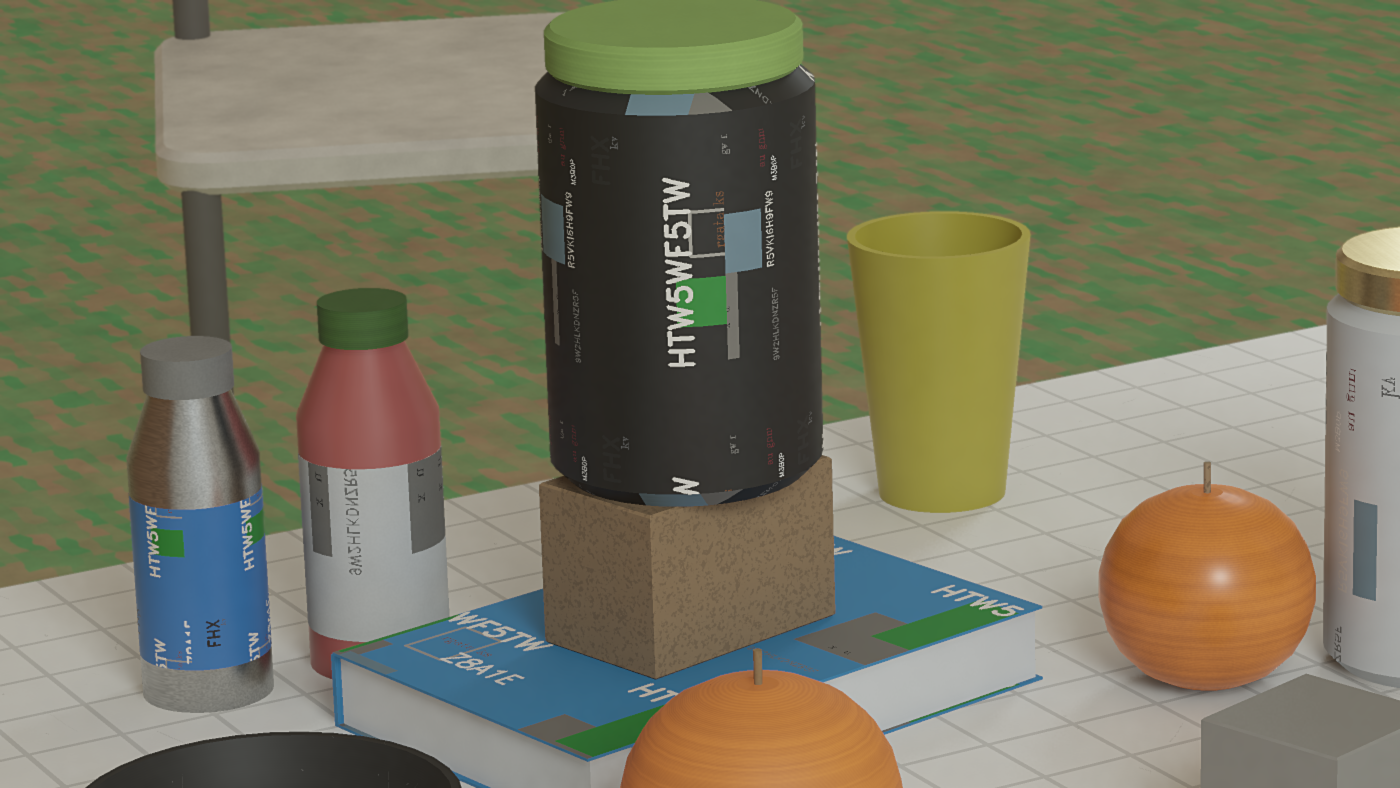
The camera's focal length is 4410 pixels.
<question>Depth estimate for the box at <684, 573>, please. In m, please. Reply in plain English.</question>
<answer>The box at <684, 573> sits about 1.40 metres away.</answer>
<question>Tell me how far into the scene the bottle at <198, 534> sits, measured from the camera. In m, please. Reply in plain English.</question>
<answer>Maybe 1.44 metres.</answer>
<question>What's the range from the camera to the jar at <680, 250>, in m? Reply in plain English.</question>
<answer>Approximately 1.36 metres.</answer>
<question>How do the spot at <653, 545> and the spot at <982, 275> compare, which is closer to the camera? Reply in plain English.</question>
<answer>The spot at <653, 545> is in front.</answer>
